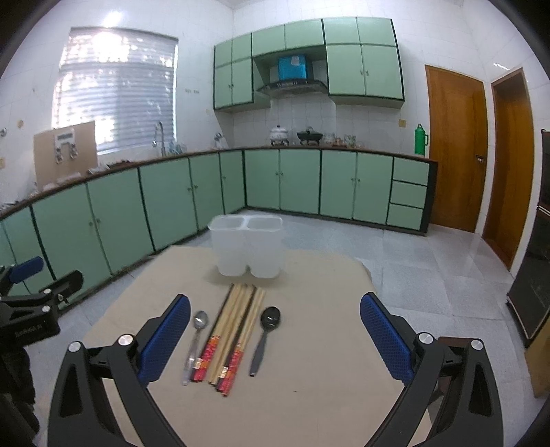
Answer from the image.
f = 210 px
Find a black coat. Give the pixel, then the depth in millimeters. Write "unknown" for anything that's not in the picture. unknown
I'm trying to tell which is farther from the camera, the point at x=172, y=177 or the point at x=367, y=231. the point at x=367, y=231
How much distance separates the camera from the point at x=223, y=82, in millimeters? approximately 2223mm
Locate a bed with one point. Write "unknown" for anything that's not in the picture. unknown
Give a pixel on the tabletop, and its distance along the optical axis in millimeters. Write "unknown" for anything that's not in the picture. x=309, y=395, 212mm
